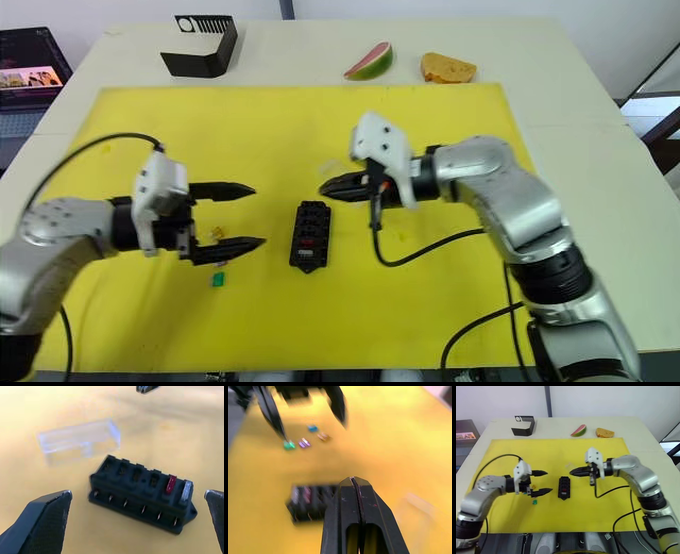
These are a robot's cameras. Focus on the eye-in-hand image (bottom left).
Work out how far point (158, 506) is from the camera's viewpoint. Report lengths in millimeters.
Approximately 156 mm.
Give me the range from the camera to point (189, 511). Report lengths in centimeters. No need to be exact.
Roughly 16 cm.
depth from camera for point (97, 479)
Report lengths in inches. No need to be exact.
Maybe 7 in.
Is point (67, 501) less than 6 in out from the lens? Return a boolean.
true
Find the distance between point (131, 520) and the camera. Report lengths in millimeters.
Estimated at 169 mm.
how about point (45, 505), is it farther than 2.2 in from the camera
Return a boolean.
true
